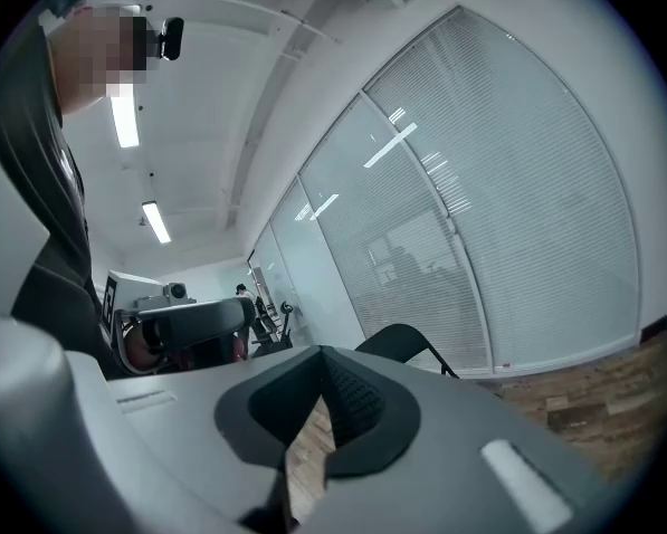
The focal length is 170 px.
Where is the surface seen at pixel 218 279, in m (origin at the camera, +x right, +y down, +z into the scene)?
(-2.844, 0.324, 3.682)

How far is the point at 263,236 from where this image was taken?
10.119 ft

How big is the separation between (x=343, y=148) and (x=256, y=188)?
2045 mm

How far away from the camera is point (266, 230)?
291.1 centimetres

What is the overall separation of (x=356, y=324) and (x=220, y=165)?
3376mm

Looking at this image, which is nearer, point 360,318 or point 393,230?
point 393,230

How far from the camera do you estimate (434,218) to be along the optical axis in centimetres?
101.6

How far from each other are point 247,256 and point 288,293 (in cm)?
191.6

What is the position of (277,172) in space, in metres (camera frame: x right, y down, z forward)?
(-0.790, -1.348, 2.149)

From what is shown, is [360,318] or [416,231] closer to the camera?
[416,231]

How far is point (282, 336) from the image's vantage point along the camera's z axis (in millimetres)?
2625

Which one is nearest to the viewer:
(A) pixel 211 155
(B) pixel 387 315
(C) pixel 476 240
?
(C) pixel 476 240

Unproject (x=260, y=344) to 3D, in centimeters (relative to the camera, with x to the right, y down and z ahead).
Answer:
(-126.7, 136.9, 267.3)

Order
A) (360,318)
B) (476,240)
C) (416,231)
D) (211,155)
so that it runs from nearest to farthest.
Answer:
1. (476,240)
2. (416,231)
3. (360,318)
4. (211,155)

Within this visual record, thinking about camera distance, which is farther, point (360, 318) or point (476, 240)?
point (360, 318)

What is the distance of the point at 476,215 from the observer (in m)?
0.819

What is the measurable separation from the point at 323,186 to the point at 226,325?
5.871 feet

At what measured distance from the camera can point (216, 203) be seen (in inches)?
125.40

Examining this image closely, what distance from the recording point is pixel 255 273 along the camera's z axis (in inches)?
155.38

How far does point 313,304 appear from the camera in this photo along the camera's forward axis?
7.838 feet

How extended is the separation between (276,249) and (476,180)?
273.1 centimetres

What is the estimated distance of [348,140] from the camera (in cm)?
129.3

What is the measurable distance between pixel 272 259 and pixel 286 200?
1.241 m
